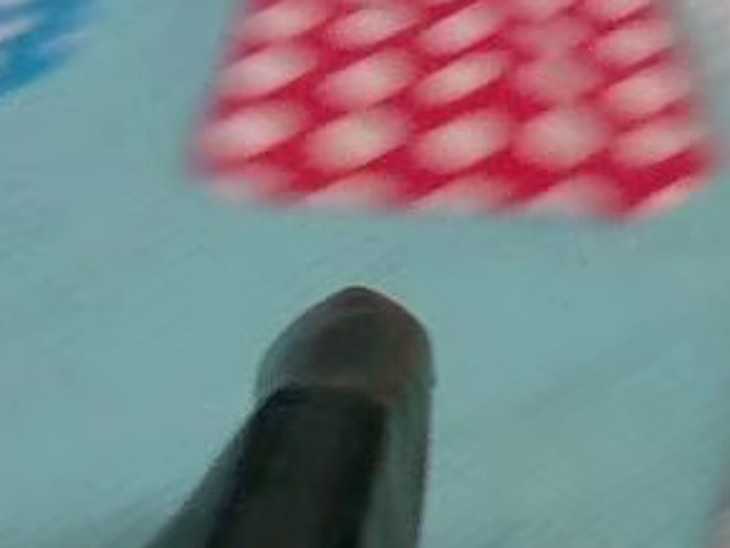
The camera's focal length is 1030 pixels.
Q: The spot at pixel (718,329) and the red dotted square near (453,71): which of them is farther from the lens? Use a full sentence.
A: Of the spot at pixel (718,329) and the red dotted square near (453,71), the camera is farther from the red dotted square near (453,71).
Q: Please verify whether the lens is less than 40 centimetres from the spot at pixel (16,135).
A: yes
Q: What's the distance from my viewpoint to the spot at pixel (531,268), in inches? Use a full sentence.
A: From where the picture was taken, the spot at pixel (531,268) is about 8.9 inches away.
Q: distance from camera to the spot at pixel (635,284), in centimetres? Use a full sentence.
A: Measured from the camera, the spot at pixel (635,284) is 22.1 centimetres away.
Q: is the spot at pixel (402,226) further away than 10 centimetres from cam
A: yes
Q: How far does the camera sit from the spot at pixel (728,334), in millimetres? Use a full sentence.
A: The spot at pixel (728,334) lies at roughly 209 millimetres from the camera.
